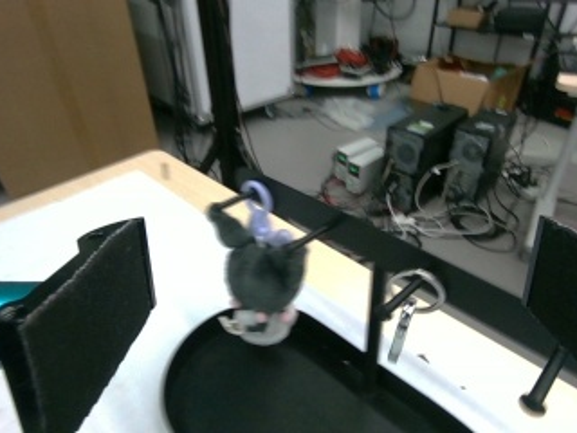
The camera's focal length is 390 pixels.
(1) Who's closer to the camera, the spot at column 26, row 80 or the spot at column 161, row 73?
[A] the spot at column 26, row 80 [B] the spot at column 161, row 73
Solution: [A]
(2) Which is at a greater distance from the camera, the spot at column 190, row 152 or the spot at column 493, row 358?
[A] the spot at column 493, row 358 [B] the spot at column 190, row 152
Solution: [B]
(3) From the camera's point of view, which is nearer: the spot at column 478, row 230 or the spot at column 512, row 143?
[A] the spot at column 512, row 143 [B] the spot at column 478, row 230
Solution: [B]
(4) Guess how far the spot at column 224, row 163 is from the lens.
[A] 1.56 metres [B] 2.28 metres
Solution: [A]
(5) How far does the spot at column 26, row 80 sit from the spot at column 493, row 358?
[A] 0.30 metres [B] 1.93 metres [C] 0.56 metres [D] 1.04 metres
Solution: [B]
